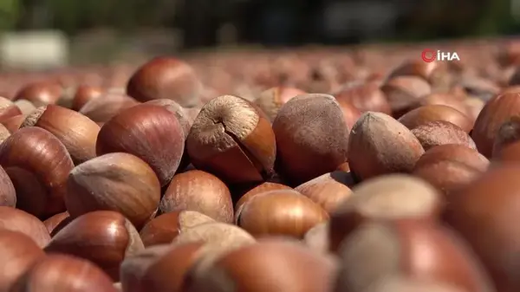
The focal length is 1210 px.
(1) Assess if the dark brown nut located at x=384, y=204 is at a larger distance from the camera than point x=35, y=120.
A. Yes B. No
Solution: B.
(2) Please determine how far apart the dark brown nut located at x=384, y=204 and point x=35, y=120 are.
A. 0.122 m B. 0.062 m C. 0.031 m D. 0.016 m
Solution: A.
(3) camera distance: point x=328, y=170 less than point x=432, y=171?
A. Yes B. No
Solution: B.
